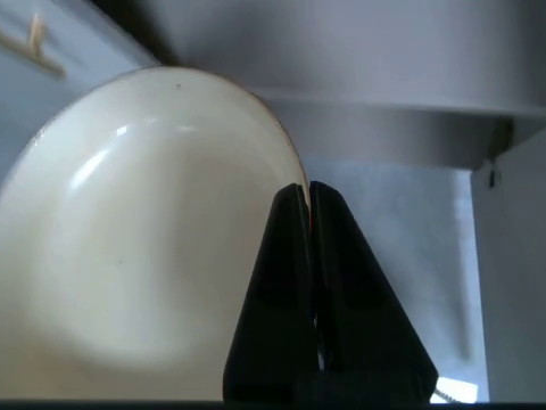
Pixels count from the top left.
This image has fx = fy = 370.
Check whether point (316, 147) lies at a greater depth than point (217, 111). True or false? true
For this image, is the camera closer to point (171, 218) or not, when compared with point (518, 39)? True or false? true
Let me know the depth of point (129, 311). 165 mm from the camera.
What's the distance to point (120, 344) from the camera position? That's 159 mm.
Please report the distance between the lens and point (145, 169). Estimated at 177 mm.
